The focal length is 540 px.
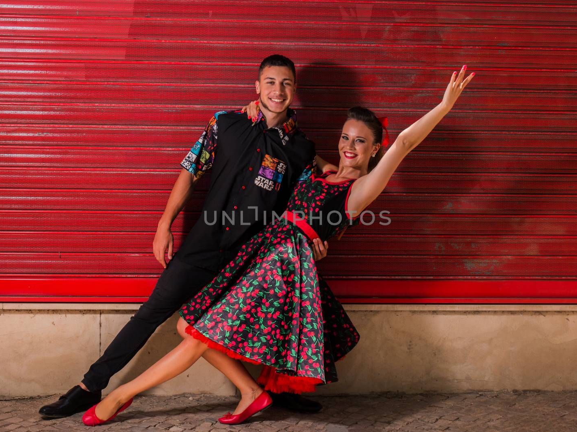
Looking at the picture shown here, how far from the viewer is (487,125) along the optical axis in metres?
4.09

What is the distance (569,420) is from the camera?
11.9 ft

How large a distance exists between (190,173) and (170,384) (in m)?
1.59

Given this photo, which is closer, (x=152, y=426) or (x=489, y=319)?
(x=152, y=426)

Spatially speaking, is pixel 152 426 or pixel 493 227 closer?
pixel 152 426

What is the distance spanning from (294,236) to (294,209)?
194 mm

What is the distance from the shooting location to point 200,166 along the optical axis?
12.1ft

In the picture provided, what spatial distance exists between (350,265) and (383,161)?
1.30m

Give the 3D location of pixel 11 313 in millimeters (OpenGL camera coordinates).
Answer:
(-2011, -712, -3958)

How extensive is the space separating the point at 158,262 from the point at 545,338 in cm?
299

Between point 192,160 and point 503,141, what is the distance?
2.34 meters

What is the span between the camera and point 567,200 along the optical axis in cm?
417

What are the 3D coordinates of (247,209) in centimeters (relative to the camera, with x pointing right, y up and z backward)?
(-27, 4, -356)

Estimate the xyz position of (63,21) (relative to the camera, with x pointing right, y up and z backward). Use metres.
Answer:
(-1.62, 1.40, -3.92)

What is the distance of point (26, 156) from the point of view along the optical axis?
13.1 ft

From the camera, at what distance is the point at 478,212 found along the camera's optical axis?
415 centimetres

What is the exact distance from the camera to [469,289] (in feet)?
13.7

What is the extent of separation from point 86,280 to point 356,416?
2177 millimetres

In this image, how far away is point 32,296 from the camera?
4.00m

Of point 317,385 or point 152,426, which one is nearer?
point 152,426

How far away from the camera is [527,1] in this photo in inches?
160
